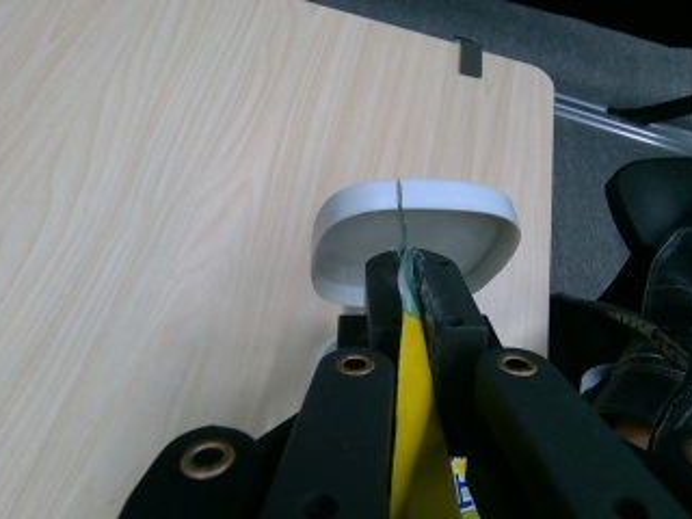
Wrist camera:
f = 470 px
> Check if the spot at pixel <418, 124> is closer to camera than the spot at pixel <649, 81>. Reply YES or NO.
YES
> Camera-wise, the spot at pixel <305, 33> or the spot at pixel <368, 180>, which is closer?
spot at pixel <368, 180>
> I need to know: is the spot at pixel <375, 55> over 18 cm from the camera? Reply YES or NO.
YES
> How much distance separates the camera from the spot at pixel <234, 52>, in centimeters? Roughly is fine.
41
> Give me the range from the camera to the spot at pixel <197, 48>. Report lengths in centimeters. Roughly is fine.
40
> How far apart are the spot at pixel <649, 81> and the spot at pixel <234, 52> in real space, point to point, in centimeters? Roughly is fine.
155
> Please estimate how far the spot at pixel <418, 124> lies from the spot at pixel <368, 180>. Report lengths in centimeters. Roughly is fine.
8
